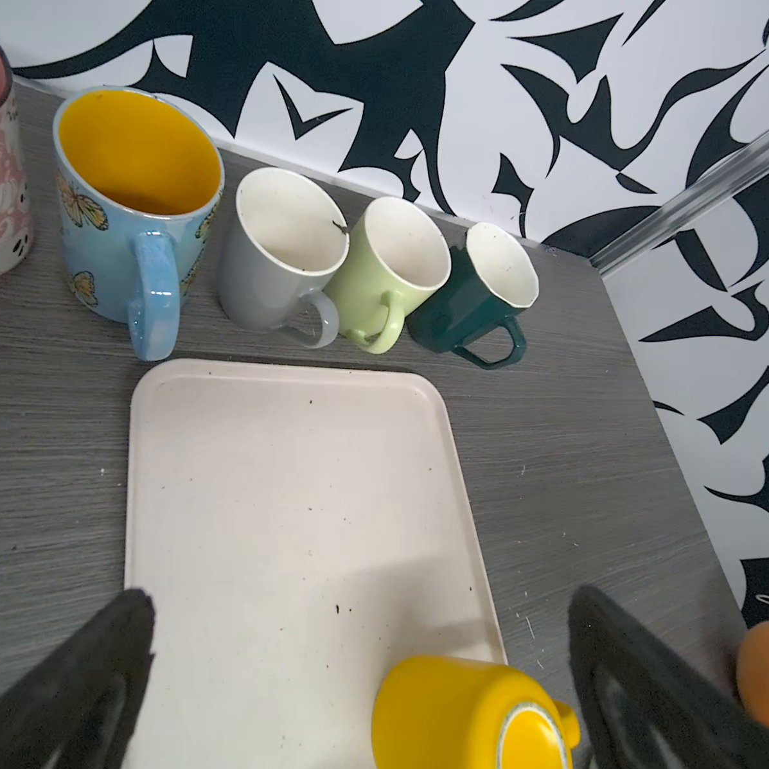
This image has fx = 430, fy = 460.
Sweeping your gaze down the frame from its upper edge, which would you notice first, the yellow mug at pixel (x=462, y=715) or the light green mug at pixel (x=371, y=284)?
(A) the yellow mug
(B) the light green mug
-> (B)
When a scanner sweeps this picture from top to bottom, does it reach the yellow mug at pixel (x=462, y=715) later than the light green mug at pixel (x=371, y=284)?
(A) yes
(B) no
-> (A)
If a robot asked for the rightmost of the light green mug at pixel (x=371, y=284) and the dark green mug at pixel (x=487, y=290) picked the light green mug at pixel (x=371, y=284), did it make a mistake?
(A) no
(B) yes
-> (B)
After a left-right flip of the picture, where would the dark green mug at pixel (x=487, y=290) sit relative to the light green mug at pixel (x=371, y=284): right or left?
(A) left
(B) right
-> (A)
